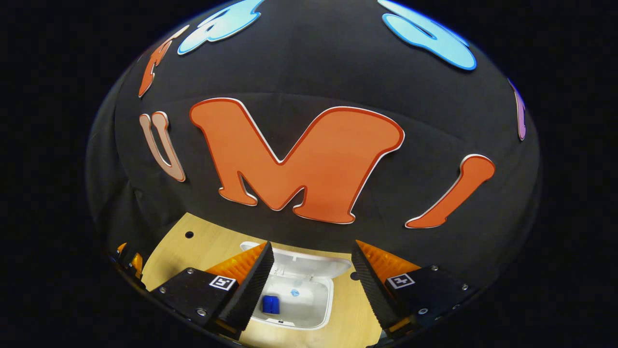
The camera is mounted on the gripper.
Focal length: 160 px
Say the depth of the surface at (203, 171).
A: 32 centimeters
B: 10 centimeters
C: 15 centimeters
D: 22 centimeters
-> A
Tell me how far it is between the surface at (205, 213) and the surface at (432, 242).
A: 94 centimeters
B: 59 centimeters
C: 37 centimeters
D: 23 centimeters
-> A
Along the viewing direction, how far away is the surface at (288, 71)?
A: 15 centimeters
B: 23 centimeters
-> A
